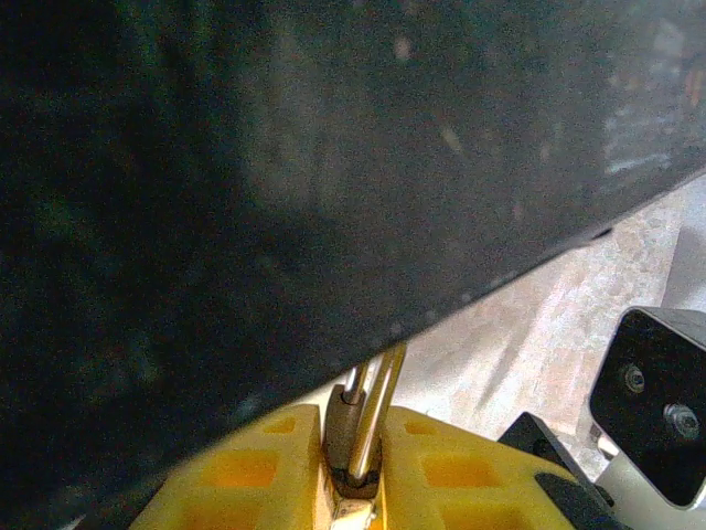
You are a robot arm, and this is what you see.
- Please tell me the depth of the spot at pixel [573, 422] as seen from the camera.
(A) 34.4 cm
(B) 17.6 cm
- A
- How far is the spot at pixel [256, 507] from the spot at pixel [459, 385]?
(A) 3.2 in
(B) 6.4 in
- B
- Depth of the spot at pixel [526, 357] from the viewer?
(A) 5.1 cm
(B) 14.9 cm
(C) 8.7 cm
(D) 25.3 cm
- D
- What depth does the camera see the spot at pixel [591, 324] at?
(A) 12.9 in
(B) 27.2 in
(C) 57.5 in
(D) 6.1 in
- A
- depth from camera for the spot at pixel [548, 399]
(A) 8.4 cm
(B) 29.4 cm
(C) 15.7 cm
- B
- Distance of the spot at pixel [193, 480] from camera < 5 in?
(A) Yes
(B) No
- A
